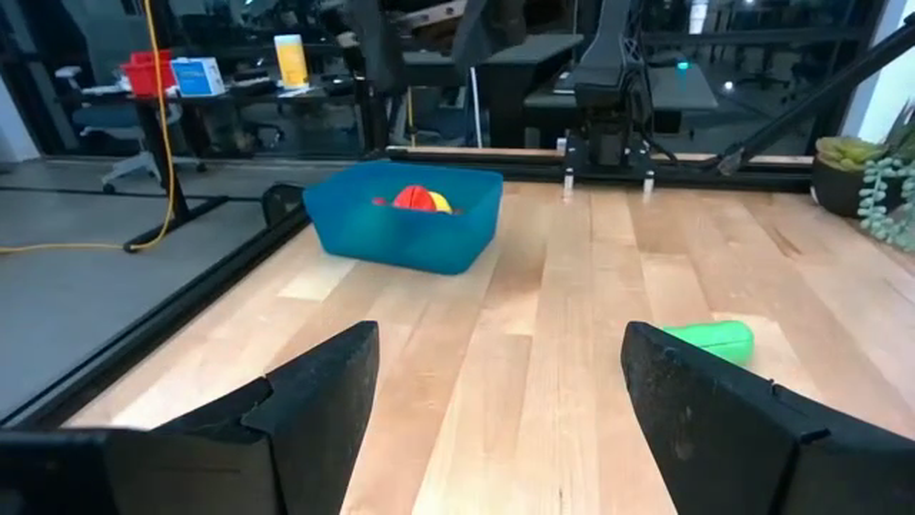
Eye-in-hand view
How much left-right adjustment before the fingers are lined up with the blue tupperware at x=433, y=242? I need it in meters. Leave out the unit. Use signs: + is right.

-0.037

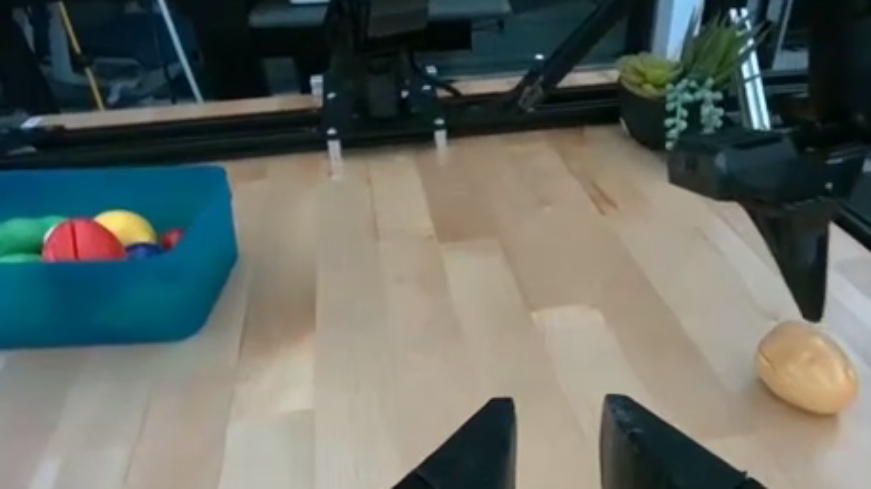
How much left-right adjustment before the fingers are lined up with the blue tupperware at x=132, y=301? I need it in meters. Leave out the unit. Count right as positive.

-0.233

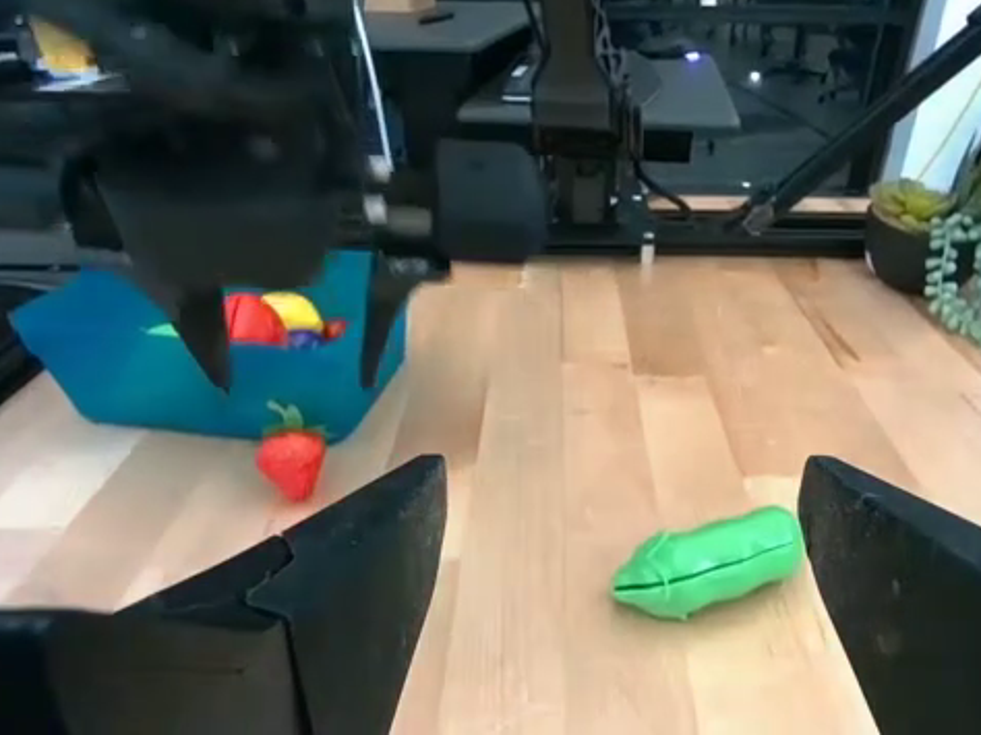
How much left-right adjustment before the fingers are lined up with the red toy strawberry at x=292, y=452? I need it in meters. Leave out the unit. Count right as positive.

-0.143

